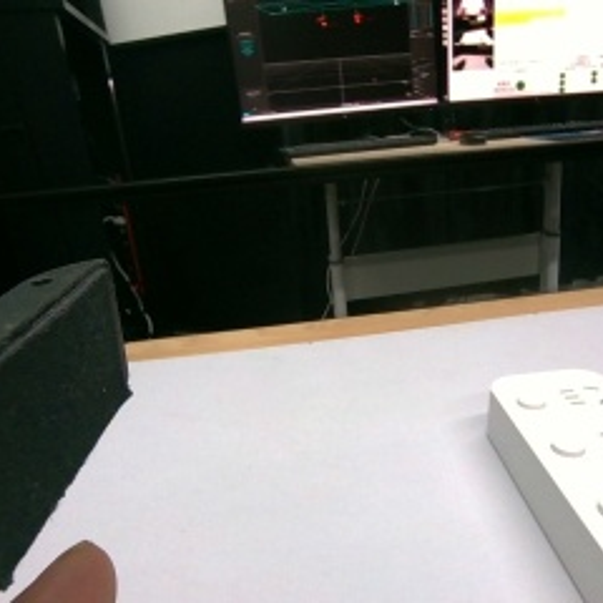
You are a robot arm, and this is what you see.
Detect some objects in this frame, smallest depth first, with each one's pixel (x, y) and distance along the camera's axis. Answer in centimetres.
1. computer monitor: [292, 59], 162.1 cm
2. black keyboard: [415, 139], 162.3 cm
3. white desk: [538, 252], 200.3 cm

